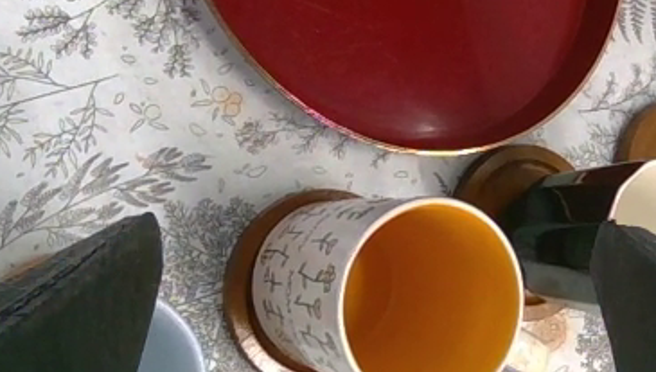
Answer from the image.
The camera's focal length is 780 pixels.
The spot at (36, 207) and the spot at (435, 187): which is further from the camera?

the spot at (435, 187)

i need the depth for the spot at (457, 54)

about 465mm

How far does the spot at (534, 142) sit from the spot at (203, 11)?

about 225mm

